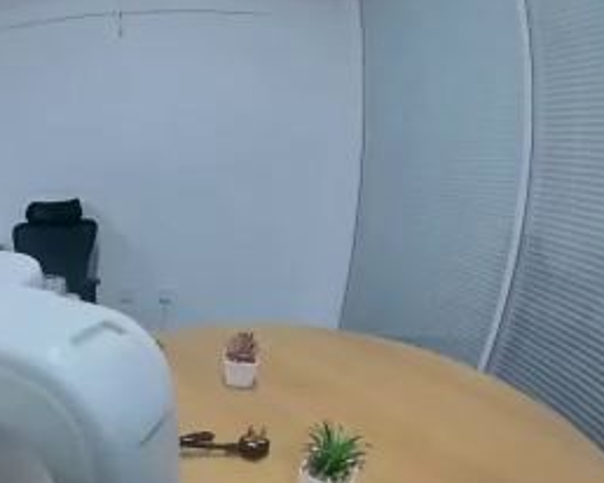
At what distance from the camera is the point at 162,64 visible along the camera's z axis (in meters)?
1.995

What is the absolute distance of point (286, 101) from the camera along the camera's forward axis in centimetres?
221.0

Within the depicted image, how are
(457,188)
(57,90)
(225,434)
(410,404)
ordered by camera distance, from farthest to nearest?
(57,90) → (457,188) → (410,404) → (225,434)

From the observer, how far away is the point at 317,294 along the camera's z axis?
2.350m

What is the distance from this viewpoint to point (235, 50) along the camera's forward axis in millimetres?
2121

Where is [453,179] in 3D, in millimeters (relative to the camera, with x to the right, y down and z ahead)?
(613, -257, 1564)

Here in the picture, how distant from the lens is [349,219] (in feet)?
7.647

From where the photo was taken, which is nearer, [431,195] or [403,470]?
[403,470]

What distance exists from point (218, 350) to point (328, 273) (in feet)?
5.633

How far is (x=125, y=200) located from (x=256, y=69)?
111.2cm

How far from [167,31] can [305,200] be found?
1.301 metres

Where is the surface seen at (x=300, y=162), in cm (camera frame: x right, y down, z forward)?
(0.4, -46.3, 224.5)

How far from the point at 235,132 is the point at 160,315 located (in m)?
1.229

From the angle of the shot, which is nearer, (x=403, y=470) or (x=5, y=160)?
(x=403, y=470)

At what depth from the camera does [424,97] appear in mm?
1721

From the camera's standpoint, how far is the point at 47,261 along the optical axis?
161.4 centimetres

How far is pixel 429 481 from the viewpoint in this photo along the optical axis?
0.395 meters

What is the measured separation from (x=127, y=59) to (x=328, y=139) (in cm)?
127.1

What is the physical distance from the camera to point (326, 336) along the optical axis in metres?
0.836

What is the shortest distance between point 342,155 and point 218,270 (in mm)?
1019

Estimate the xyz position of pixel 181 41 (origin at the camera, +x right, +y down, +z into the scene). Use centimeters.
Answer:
(-61.3, -123.2, 202.2)

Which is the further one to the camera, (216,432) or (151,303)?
(151,303)

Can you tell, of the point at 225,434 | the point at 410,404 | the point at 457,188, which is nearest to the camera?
the point at 225,434
